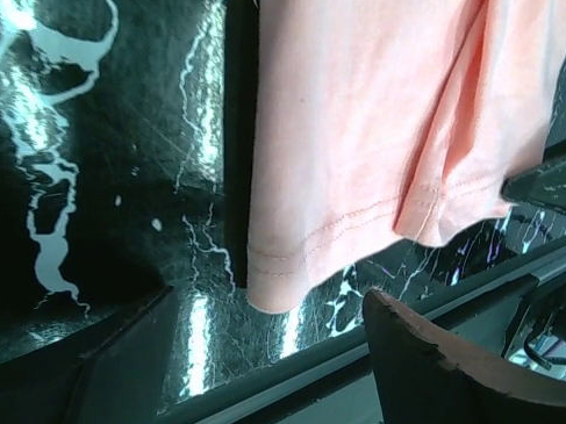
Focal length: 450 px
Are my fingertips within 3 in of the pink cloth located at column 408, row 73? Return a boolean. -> False
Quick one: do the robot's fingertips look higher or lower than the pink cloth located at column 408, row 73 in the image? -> Lower
